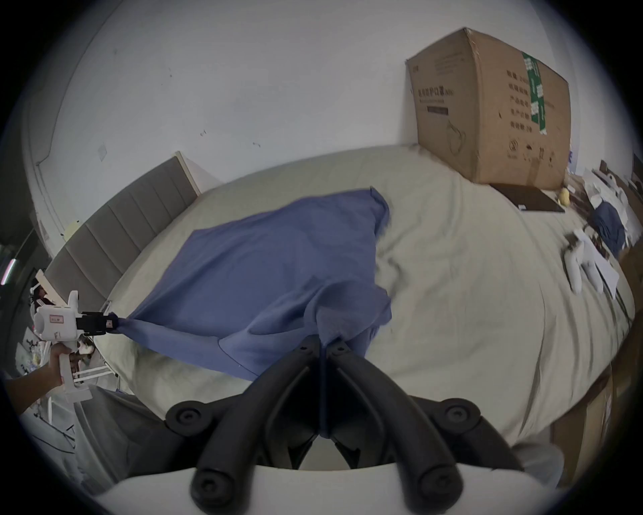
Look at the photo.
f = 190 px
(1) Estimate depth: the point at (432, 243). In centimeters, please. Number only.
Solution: 30
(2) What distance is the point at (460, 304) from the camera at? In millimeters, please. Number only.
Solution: 211
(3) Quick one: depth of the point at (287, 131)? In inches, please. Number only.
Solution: 36
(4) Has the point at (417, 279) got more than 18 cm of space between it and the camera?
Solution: yep
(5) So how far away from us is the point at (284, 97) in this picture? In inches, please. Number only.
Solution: 31
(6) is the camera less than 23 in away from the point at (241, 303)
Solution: yep
